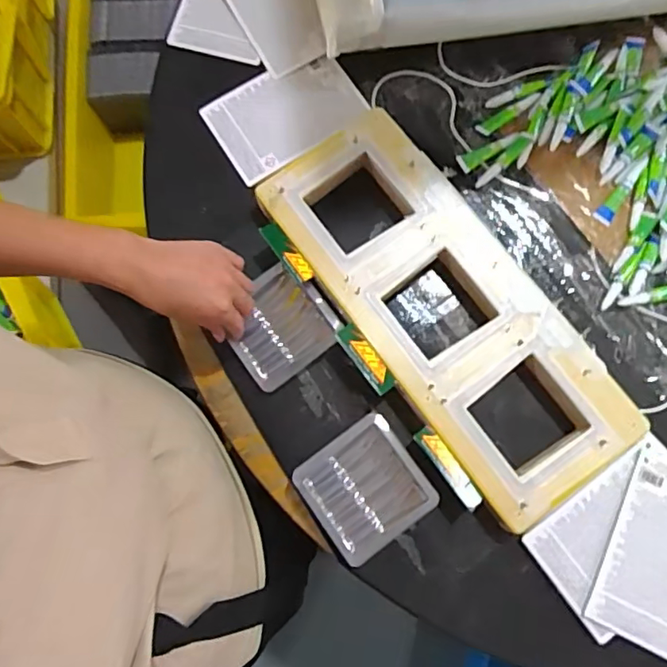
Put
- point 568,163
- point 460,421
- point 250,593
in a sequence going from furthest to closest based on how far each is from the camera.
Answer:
point 568,163
point 460,421
point 250,593

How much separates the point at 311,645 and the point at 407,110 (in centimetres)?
116.0

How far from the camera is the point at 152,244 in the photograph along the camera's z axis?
47.8 cm

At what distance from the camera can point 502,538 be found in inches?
21.02

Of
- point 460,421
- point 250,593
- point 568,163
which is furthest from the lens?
point 568,163

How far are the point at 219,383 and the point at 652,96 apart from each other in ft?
1.851

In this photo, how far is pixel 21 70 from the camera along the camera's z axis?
0.805m

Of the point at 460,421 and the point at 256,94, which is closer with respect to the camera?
the point at 460,421

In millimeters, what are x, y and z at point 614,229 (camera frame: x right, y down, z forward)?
(300, -112, 590)

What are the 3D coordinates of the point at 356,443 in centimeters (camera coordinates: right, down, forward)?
(2.2, 10.7, 53.5)

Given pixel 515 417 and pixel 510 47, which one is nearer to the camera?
pixel 515 417

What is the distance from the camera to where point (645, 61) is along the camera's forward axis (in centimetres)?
62.2

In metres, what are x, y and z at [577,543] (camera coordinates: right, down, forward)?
(0.233, 0.200, 0.526)

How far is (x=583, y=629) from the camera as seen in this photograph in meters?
0.512

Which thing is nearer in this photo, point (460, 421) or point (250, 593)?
point (250, 593)

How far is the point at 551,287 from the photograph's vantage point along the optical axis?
0.588 m

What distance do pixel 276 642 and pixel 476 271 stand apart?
3.569ft

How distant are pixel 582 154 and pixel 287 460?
0.462 metres

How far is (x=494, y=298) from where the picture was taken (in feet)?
1.790

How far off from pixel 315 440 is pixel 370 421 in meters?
0.061

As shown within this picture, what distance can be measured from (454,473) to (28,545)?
37.0cm

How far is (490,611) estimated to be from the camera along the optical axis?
519 millimetres

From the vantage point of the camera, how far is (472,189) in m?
0.609
